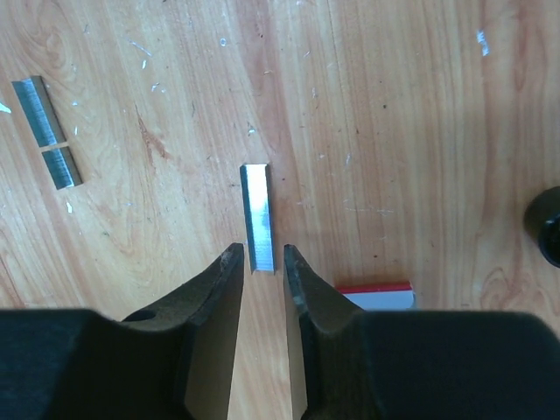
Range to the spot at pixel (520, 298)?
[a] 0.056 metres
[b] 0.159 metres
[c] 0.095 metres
b

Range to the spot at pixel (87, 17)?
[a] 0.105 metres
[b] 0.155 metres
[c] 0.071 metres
b

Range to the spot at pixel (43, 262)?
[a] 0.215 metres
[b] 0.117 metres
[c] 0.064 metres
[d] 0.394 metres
a

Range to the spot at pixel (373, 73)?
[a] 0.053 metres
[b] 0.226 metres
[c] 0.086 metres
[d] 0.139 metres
d

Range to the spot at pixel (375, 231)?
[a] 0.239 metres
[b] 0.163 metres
b

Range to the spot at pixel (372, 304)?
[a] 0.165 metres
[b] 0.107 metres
a

